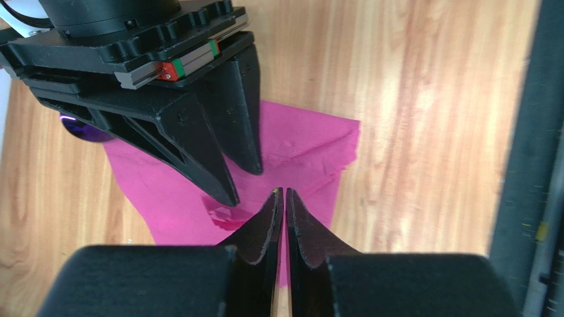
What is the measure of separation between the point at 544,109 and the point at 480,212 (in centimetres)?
7.3

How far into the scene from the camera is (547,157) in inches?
6.77

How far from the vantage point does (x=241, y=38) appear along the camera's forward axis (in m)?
0.147

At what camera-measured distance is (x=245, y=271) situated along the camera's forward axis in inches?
1.54

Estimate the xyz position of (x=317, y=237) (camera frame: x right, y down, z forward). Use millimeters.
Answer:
(9, 23, 85)

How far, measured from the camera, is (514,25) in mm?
170

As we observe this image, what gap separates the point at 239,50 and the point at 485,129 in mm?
155

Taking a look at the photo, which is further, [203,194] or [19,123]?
[19,123]

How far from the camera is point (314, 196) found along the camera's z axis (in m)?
0.195

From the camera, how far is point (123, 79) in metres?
0.109

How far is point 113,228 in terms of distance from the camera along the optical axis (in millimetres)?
227

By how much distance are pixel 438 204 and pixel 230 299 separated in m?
0.183

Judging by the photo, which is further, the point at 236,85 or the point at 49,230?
the point at 49,230

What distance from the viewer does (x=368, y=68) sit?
18.6 cm

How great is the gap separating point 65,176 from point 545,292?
1.158 feet

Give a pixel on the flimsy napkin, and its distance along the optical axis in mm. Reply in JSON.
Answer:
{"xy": [304, 145], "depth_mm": 195}

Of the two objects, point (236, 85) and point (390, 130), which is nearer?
point (236, 85)

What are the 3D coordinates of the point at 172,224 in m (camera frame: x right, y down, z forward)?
(-0.087, 0.048, 0.217)
